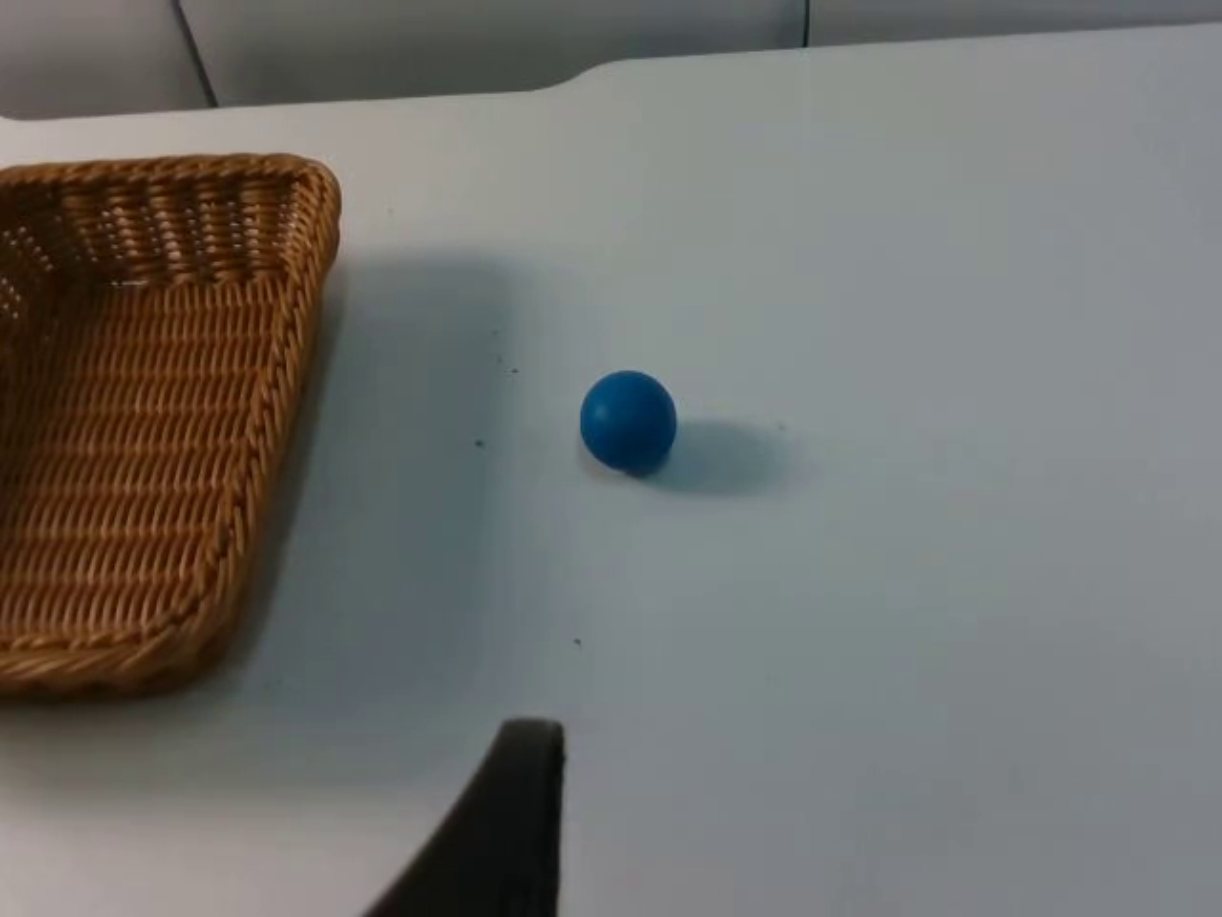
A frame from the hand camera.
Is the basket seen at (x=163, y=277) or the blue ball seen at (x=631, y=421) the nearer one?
The blue ball

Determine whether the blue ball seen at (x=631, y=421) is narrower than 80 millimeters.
Yes

